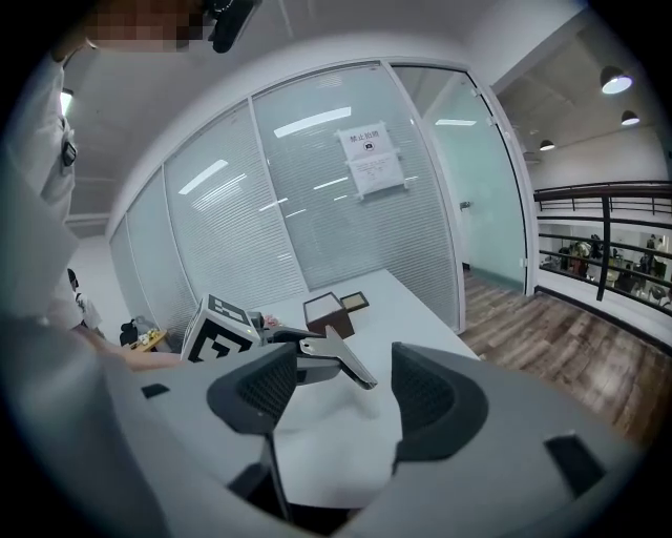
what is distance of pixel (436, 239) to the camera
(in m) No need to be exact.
1.00
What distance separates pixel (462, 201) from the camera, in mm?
1676
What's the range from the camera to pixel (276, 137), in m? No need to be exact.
0.88
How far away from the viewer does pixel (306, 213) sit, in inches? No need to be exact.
39
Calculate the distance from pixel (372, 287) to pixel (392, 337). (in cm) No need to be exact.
41
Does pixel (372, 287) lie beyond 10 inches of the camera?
yes
